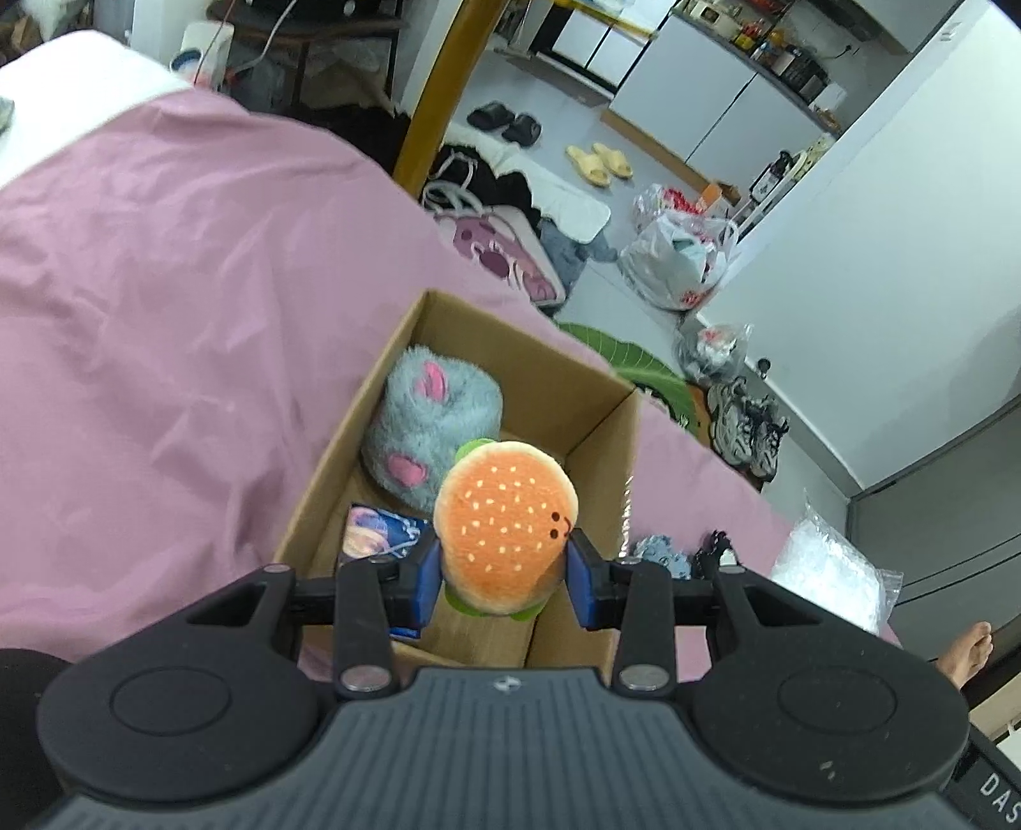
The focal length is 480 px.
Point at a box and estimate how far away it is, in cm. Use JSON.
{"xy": [579, 413], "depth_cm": 31.1}
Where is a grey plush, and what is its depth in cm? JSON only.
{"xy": [423, 419], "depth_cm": 24.2}
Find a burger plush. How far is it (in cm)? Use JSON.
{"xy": [505, 514], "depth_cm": 12.8}
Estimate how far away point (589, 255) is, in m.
1.267
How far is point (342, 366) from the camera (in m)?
0.312
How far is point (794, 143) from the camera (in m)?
1.527
